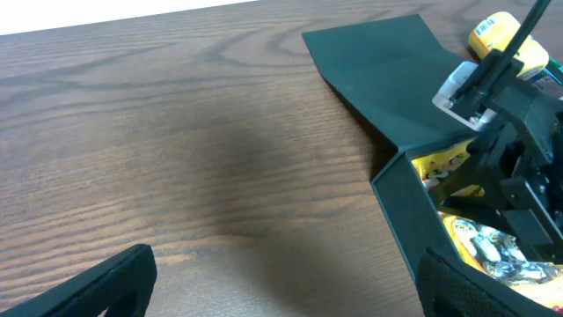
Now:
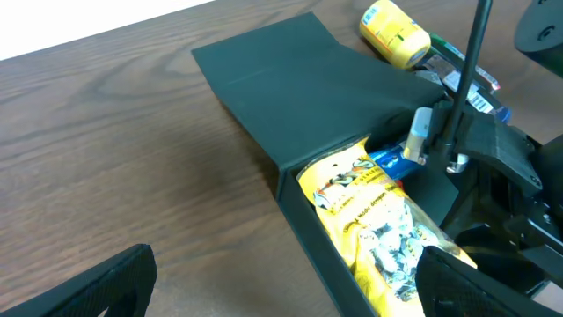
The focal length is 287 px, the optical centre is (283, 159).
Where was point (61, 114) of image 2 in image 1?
[186, 69]
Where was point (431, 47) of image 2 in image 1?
[544, 69]
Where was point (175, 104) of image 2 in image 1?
[284, 78]
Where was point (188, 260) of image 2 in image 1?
[283, 218]
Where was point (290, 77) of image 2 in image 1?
[397, 73]
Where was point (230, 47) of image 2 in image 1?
[338, 35]
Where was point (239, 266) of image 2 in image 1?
[328, 234]
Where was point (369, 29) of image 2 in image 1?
[480, 40]
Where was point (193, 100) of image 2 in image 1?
[301, 78]
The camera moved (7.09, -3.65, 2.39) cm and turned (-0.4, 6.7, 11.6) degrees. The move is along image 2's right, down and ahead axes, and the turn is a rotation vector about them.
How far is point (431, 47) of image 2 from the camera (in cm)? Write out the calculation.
In image 1: (544, 69)
Lens distortion: small
With the camera's turn undone = (544, 69) rotated by (0.4, -6.7, -11.6) degrees = (468, 32)
Shift in x = 468 - 431 = 37 px
Pixels from centre = 468 - 283 = 185 px
Depth = (focal length * move right - pixels from centre * move ahead) / shift = (287 * 7.09 - 185 * 2.39) / 37 = (2034.83 - 442.15) / 37 = 1592.68 / 37 = 43.0 cm
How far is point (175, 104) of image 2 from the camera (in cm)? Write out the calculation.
In image 1: (284, 78)
Lens distortion: small
With the camera's turn undone = (284, 78) rotated by (0.4, -6.7, -11.6) degrees = (234, 80)
Shift in x = 234 - 175 = 59 px
Pixels from centre = 234 - 283 = -49 px
Depth = (focal length * move right - pixels from centre * move ahead) / shift = (287 * 7.09 - (-49) * 2.39) / 59 = (2034.83 - (-117.11)) / 59 = 2151.94 / 59 = 36.5 cm
